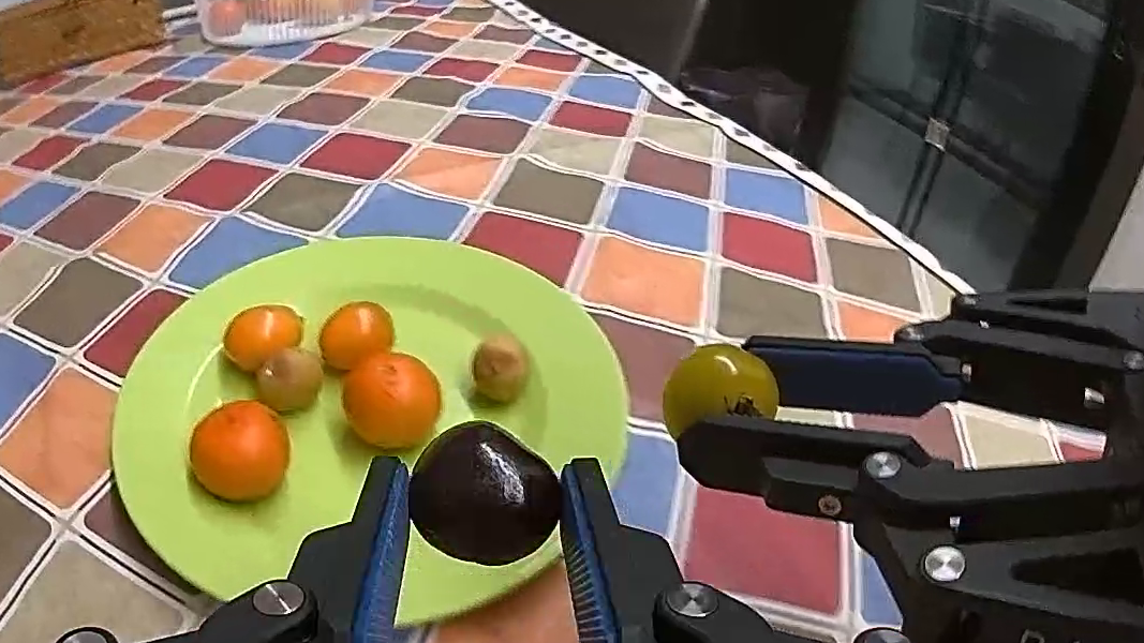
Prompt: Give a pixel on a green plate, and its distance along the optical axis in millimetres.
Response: <556, 322>, 311 millimeters

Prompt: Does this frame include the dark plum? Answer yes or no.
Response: Yes.

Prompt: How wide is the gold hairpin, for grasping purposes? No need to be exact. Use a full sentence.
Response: I don't see any gold hairpin in this image.

